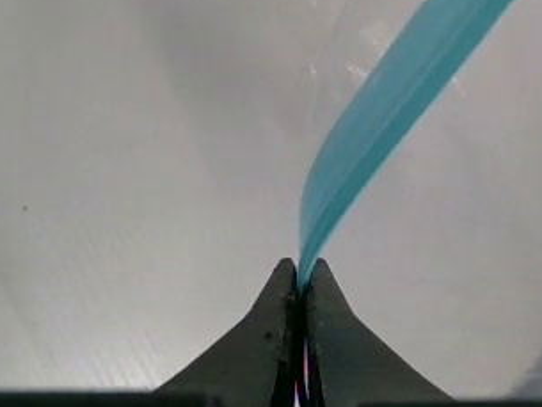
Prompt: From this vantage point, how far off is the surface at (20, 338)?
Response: Around 0.276 meters.

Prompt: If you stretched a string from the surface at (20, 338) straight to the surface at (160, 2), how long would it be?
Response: Around 0.166 meters.

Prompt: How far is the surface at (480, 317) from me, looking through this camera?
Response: Around 0.440 meters.

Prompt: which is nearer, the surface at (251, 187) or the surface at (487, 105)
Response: The surface at (251, 187).

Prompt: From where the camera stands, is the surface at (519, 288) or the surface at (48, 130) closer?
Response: The surface at (48, 130).

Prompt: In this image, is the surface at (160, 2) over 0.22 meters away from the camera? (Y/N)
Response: Y.

